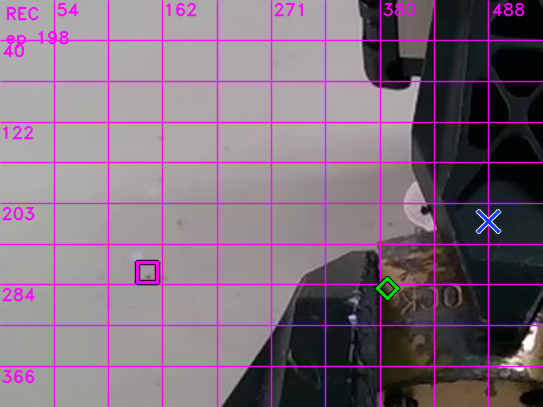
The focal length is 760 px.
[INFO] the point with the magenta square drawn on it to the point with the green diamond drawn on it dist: 20.2 cm.
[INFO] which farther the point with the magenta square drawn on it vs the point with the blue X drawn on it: The point with the magenta square drawn on it.
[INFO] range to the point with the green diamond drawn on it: 9.2 cm.
